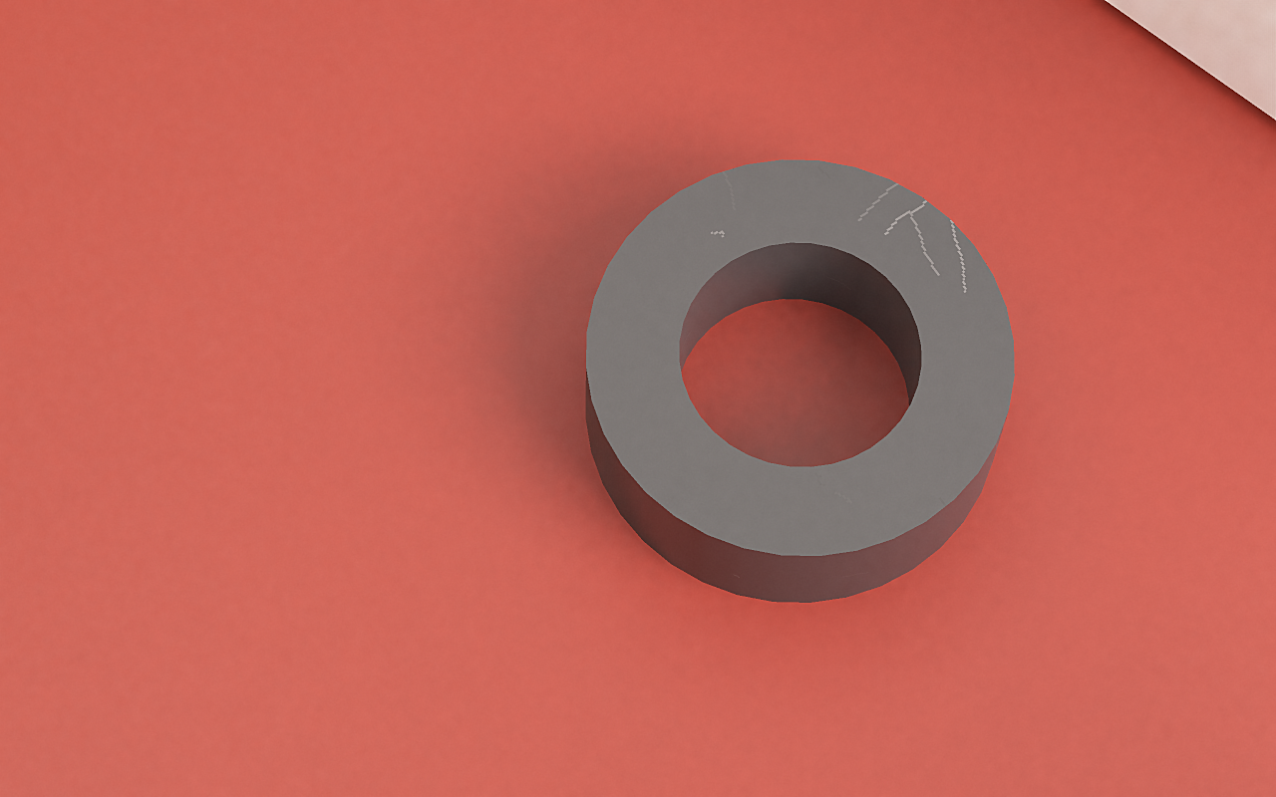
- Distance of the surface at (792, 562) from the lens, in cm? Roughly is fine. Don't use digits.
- forty-six centimetres
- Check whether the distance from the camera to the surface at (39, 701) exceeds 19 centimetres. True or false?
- true
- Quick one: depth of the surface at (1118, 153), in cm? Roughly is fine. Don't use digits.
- fifty centimetres
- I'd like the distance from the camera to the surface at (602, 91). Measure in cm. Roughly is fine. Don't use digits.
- fifty centimetres
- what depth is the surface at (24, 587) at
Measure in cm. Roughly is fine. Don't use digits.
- forty-seven centimetres
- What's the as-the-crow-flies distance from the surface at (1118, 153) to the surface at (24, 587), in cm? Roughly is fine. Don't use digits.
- sixteen centimetres
